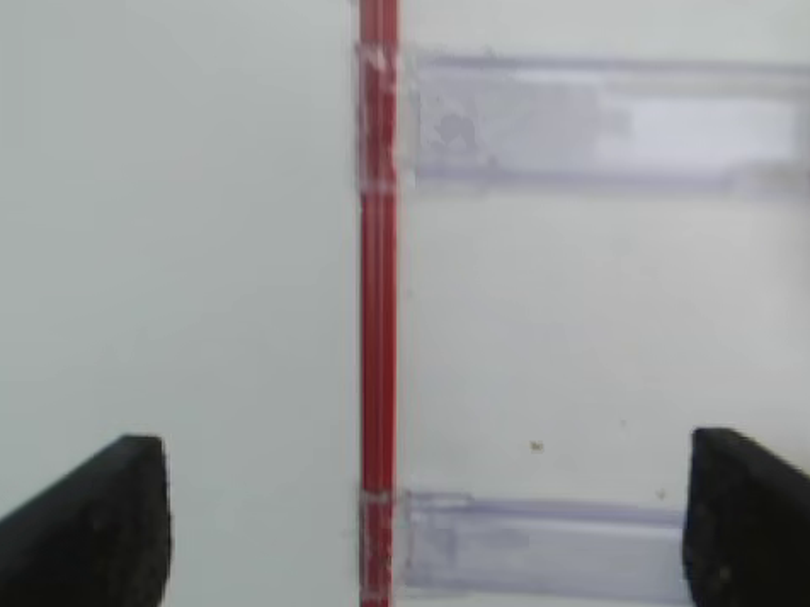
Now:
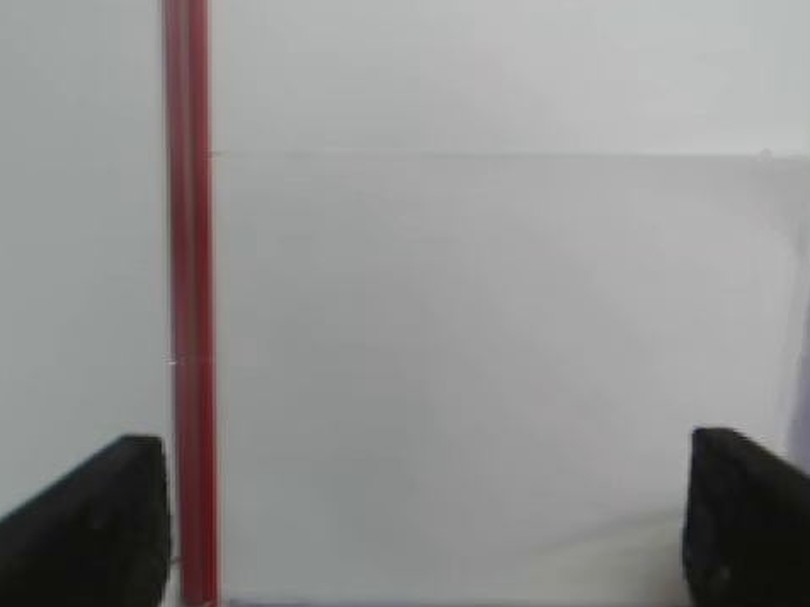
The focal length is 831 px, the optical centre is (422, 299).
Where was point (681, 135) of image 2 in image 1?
out of view
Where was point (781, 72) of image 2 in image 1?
out of view
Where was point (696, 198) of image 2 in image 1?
out of view
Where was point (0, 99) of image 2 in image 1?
out of view
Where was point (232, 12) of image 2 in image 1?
out of view
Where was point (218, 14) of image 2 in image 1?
out of view
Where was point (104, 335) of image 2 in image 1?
out of view
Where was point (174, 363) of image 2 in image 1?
out of view
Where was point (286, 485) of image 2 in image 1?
out of view
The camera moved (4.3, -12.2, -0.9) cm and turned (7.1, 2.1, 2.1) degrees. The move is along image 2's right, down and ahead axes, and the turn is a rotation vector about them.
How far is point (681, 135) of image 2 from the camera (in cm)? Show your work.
In image 1: out of view, so can't triangulate
Depth by eye ≈ 20.8 cm
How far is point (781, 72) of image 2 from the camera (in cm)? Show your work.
In image 1: out of view, so can't triangulate
Depth by eye ≈ 20.4 cm
